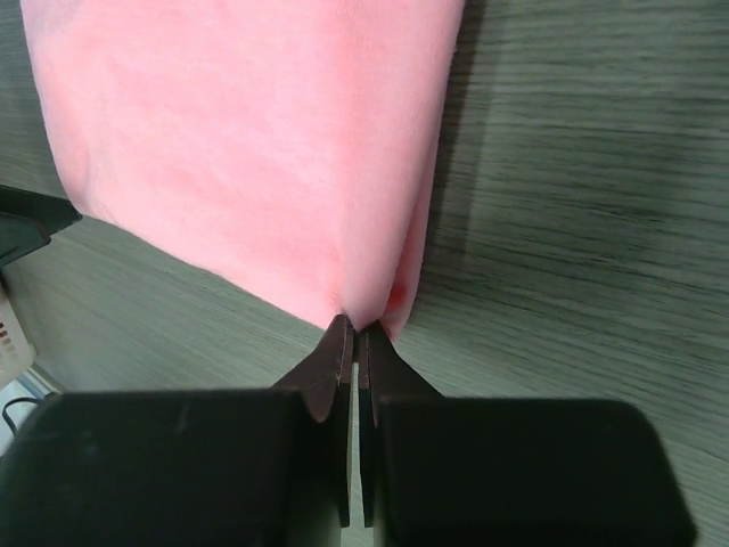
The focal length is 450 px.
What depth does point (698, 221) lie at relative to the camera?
95 mm

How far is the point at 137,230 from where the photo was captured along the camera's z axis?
21.8 cm

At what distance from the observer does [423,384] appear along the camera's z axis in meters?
0.09

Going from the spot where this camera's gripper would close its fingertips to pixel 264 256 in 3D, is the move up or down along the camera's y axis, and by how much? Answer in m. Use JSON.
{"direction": "up", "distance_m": 0.024}

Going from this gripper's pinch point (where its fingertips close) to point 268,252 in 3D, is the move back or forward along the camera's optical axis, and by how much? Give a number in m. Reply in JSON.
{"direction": "forward", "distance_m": 0.019}

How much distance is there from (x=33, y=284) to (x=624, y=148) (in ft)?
1.63

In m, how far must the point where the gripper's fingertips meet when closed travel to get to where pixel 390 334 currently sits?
0.01

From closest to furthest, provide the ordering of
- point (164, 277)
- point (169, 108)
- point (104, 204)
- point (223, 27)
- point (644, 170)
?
1. point (644, 170)
2. point (223, 27)
3. point (169, 108)
4. point (104, 204)
5. point (164, 277)

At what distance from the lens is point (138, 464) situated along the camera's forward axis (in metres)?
0.03

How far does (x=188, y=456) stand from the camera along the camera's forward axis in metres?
0.03

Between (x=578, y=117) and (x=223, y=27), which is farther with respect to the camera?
(x=223, y=27)

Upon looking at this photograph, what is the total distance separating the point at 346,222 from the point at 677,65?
0.09 meters

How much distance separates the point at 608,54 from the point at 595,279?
0.05 meters

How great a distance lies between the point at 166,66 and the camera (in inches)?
6.55

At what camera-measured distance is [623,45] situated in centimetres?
9.1

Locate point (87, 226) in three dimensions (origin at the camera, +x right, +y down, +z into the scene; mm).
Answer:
(-184, -31, 292)

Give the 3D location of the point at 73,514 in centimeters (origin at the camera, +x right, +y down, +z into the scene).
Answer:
(-1.9, 1.6, 2.9)

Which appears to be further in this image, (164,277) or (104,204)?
(164,277)

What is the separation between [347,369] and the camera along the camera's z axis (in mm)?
97

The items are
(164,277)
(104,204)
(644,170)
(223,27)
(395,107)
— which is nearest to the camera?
(644,170)

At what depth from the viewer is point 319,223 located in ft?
0.49

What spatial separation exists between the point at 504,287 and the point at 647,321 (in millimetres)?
36

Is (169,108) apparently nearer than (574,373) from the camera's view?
No

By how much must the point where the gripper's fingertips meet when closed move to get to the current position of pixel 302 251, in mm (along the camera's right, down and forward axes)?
(-20, -26, 8)

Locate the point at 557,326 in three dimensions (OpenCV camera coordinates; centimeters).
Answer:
(5.3, 1.5, 12.3)

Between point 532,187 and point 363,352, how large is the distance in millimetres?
60

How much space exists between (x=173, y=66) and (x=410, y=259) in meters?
0.12
